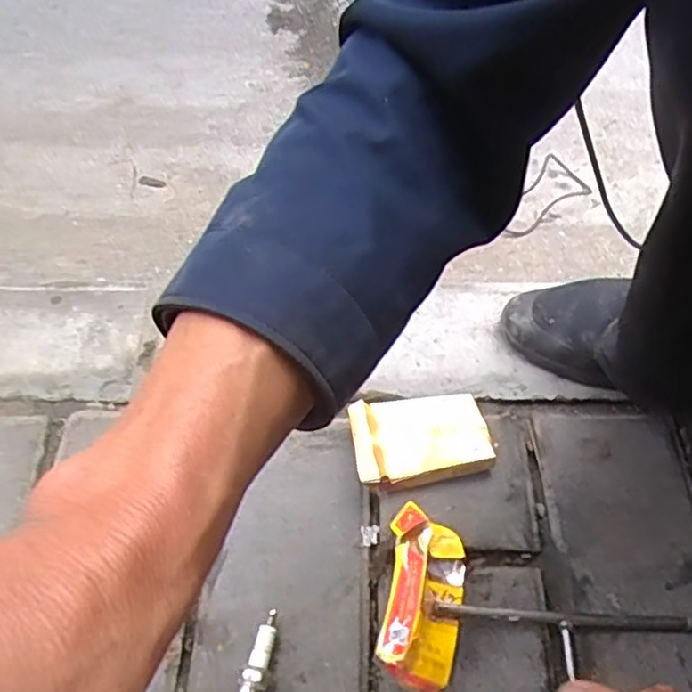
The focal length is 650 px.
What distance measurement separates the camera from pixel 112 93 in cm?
107.9

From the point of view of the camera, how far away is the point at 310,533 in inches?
18.82

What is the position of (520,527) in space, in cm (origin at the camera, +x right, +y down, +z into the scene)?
(13.1, 13.6, 47.7)

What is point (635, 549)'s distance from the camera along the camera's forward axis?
1.531 ft

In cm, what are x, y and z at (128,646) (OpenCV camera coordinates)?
(-5.3, 7.3, 15.7)

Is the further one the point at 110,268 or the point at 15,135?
the point at 15,135

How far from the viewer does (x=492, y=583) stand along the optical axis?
1.492ft

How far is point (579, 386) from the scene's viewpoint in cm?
54.5

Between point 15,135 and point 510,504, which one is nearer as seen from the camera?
point 510,504

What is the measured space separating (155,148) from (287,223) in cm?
83.9

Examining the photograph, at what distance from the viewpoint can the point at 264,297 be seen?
0.21 m

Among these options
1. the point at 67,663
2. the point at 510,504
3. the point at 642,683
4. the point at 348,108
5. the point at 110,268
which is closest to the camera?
the point at 67,663

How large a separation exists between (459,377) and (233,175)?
0.54m

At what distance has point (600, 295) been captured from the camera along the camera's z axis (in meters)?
0.55

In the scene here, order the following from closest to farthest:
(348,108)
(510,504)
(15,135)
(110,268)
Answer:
(348,108), (510,504), (110,268), (15,135)

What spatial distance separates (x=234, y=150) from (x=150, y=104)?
0.20 m

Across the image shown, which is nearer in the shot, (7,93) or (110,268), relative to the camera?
(110,268)

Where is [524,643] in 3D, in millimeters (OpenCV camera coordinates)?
(121, 202, 429)

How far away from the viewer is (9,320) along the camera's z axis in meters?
0.59

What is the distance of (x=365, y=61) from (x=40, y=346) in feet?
1.45

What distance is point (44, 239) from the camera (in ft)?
2.93

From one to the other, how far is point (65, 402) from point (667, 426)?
19.63 inches

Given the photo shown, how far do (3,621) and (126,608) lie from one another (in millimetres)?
28
